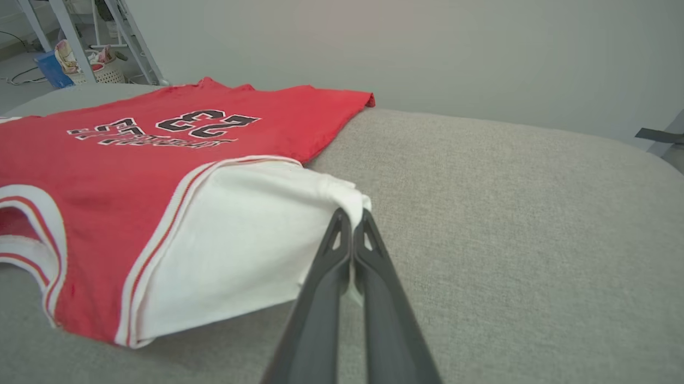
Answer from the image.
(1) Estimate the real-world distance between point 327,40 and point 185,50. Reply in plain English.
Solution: Straight line: 40.1 cm.
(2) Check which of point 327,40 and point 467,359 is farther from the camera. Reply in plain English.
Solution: Point 327,40 is further away.
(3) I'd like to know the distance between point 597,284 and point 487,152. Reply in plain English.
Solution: They're about 15.7 cm apart.
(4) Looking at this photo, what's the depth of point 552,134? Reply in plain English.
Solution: It's roughly 32.8 cm from the lens.
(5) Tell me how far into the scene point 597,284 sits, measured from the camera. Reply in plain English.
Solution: I'd estimate 18.3 cm.
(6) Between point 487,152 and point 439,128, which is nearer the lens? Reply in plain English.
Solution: Going with point 487,152.
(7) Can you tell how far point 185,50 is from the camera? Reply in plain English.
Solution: That's 67.0 cm.
